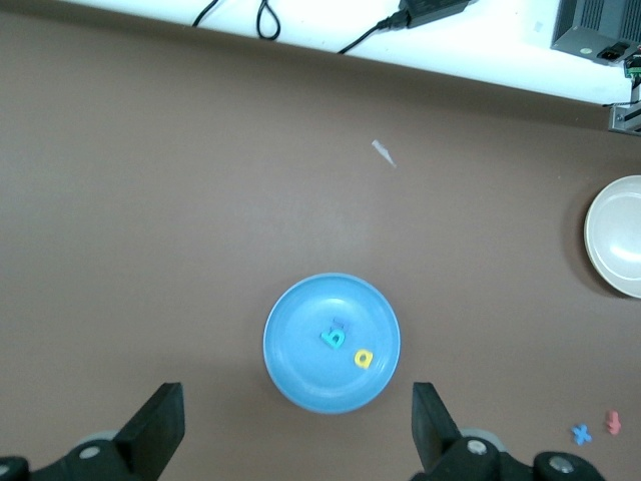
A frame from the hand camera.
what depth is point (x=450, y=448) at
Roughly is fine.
11cm, roughly.
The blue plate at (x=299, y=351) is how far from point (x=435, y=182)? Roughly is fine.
Just about 34cm.
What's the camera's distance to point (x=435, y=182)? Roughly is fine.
The camera is 62cm from point (x=435, y=182).
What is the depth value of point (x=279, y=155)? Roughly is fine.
Approximately 60cm.
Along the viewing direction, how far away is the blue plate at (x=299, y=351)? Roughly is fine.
Somewhere near 57cm.
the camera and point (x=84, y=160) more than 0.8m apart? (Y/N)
N
